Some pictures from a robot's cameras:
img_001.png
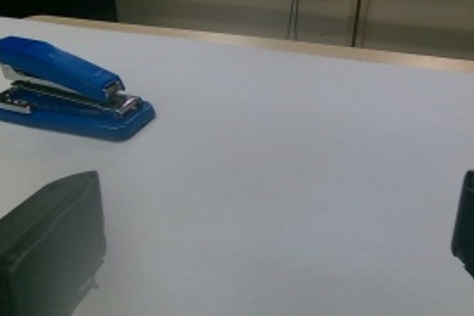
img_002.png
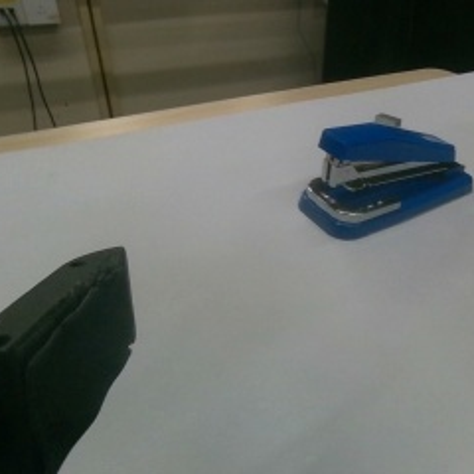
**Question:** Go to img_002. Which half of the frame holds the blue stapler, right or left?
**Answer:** right

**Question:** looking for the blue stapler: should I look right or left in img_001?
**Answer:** left

